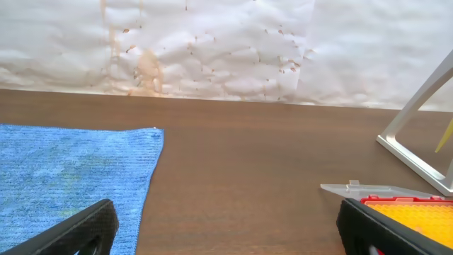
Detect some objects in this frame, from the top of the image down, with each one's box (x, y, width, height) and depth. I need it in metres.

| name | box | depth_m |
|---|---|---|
| white metal stand | [377, 51, 76, 145] | 0.384 |
| blue cloth | [0, 125, 164, 130] | 0.330 |
| clear plastic lid | [321, 180, 116, 20] | 0.357 |

